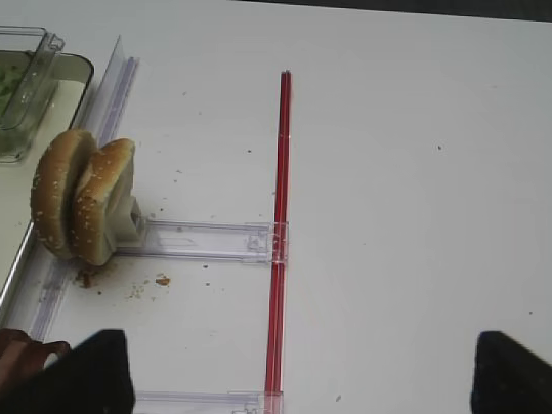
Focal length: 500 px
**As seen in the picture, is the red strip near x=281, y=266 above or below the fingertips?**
above

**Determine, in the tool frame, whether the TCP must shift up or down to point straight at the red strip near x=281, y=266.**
down

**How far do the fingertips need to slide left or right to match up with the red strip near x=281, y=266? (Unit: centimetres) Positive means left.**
1.5

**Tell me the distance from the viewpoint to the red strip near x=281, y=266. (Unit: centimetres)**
39.5

